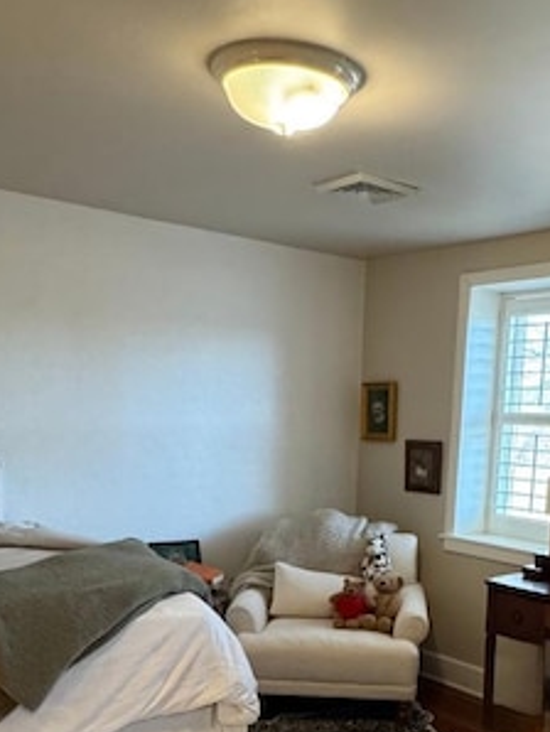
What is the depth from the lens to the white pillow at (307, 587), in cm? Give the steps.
Opposite edges: (272, 584), (343, 584)
Physical size across the view ≈ 33.5 cm
Size in pixels = 343 - 272 = 71 px
Focal length ≈ 770 px
Depth = focal length · physical size / size in pixels = 770 · 33.5 / 71 = 363.3 cm
